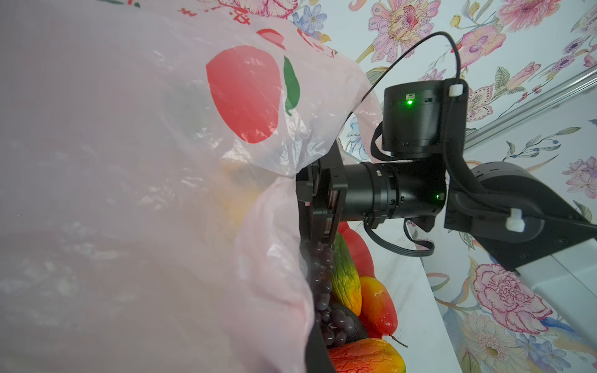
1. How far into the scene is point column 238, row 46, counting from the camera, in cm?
approx. 10.9 cm
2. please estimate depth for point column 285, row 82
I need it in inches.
approx. 4.4 in
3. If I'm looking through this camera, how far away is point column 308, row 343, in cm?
approx. 7.4 cm
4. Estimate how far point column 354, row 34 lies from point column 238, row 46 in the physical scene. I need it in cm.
approx. 43.0 cm
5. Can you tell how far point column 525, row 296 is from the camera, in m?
approx. 0.535 m
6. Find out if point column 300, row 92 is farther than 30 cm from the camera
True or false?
false
